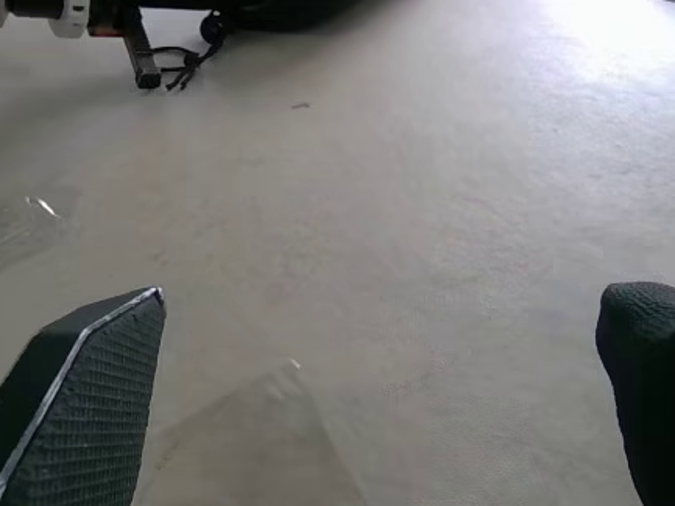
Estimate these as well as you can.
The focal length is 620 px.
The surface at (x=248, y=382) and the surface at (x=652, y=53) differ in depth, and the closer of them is the surface at (x=248, y=382).
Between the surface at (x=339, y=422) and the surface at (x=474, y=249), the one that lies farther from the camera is the surface at (x=474, y=249).
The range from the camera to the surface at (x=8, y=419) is 6.0 cm.
